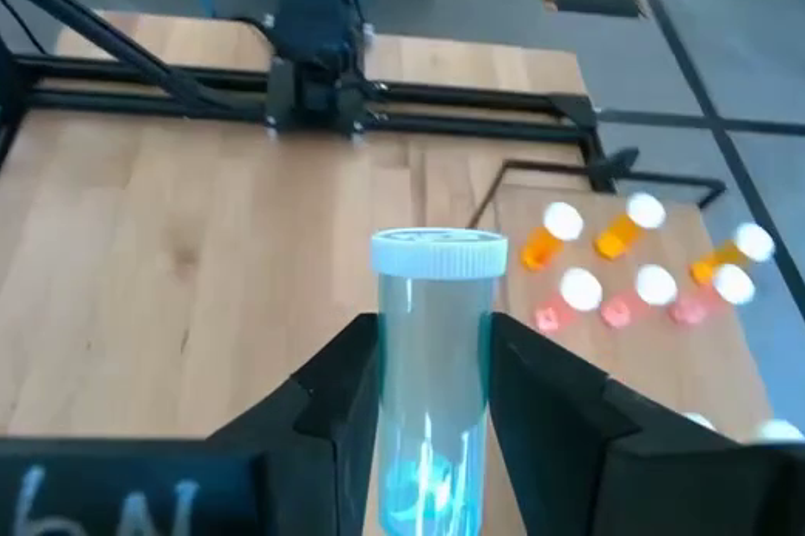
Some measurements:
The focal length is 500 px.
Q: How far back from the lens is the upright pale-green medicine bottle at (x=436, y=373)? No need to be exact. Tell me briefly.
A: Its depth is about 9 cm.
